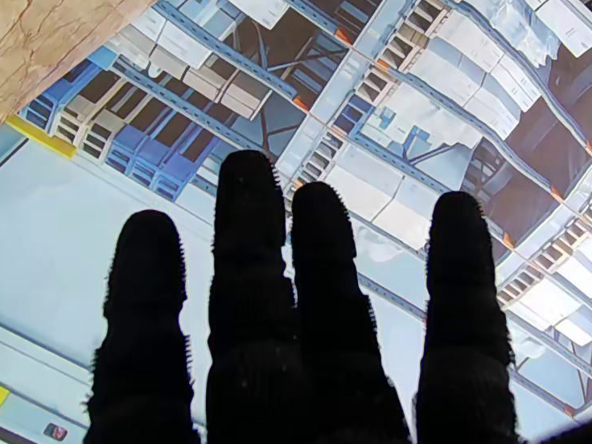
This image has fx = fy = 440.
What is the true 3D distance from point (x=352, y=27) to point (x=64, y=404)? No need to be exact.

about 58 centimeters

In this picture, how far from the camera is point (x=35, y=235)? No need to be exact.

about 44 centimeters

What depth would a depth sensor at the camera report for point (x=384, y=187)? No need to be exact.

about 57 centimeters

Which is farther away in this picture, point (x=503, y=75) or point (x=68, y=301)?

point (x=503, y=75)

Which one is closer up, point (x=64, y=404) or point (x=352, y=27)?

point (x=64, y=404)

